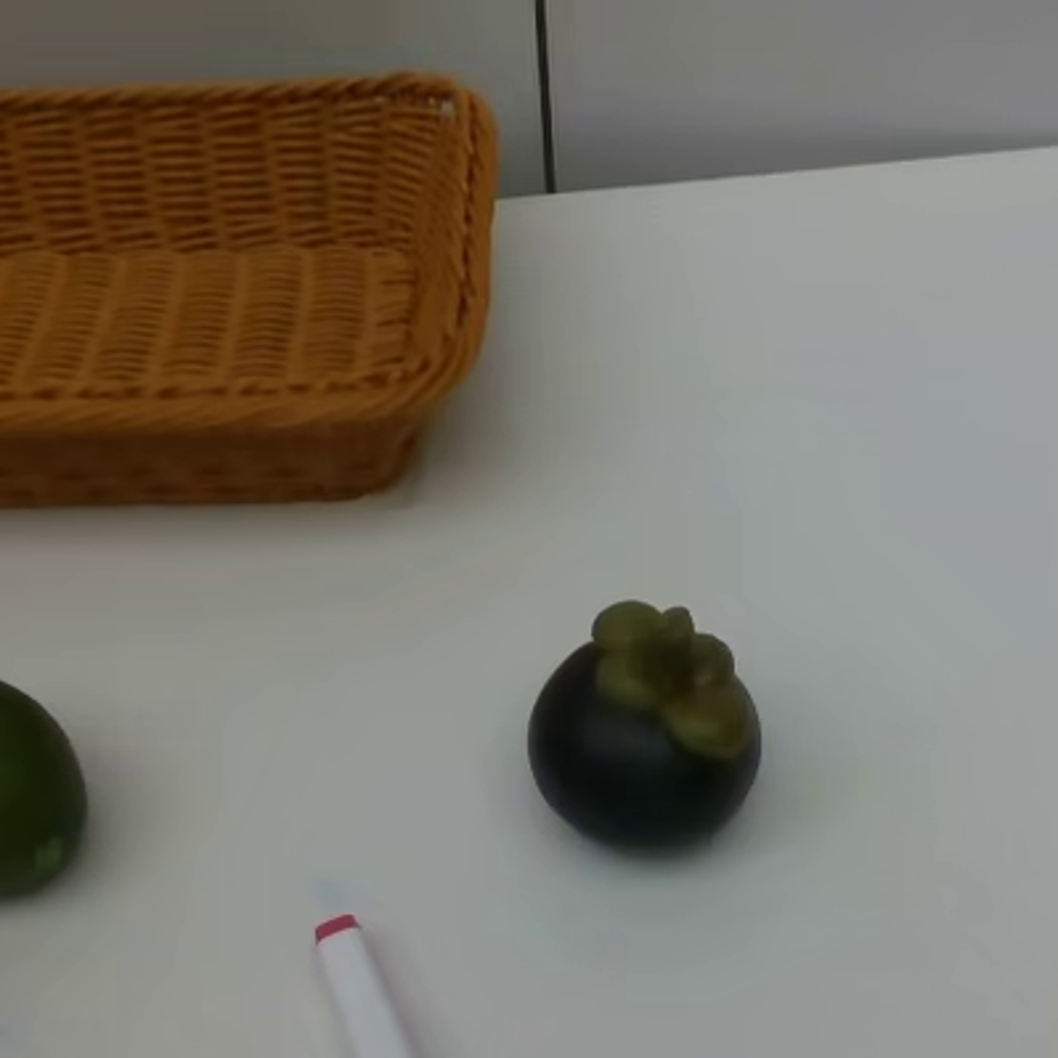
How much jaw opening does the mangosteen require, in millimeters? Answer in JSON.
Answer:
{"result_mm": 59}
